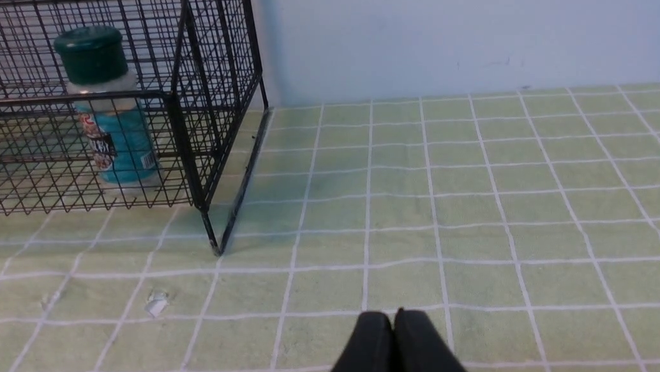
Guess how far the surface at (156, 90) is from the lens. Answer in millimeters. 327
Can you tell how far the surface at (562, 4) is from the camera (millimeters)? 526
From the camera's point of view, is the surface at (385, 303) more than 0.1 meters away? yes
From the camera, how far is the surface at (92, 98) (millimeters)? 329
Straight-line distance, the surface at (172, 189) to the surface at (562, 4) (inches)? 15.0
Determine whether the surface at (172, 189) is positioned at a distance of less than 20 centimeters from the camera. no
